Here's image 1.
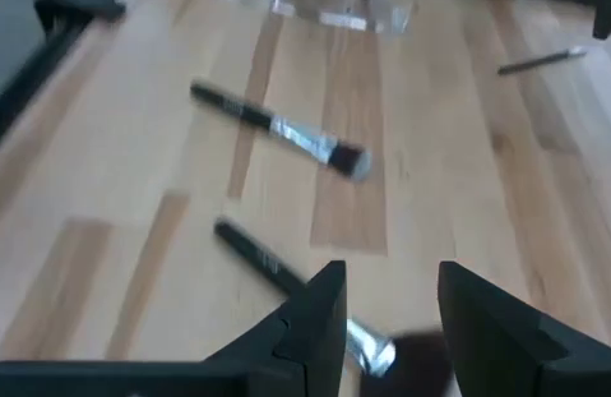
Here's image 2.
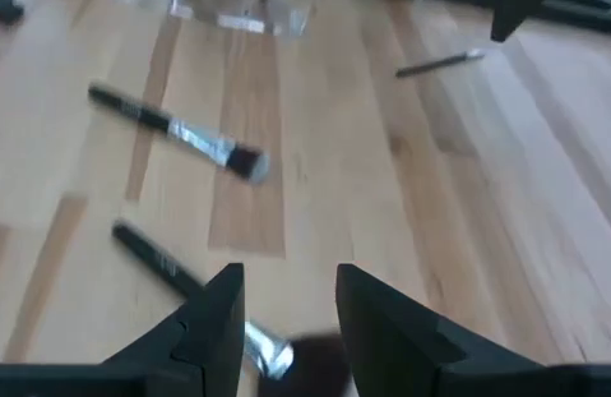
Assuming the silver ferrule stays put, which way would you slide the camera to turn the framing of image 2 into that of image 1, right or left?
left
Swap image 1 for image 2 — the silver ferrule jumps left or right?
left
